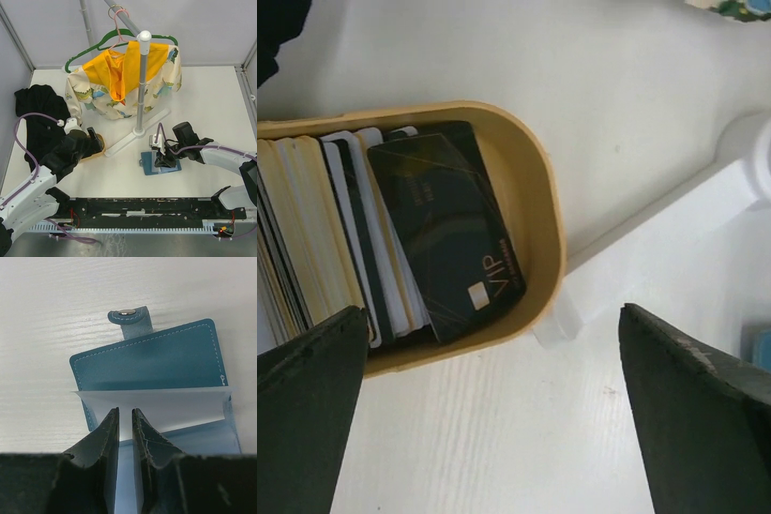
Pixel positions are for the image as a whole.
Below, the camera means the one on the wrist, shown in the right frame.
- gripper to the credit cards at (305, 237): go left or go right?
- Looks like left.
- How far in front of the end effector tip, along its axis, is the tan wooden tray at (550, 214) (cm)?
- 6.5 cm or so.
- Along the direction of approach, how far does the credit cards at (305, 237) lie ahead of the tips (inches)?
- 1.6 in.
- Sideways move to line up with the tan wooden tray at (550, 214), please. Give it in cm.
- 2.6 cm right, more or less.
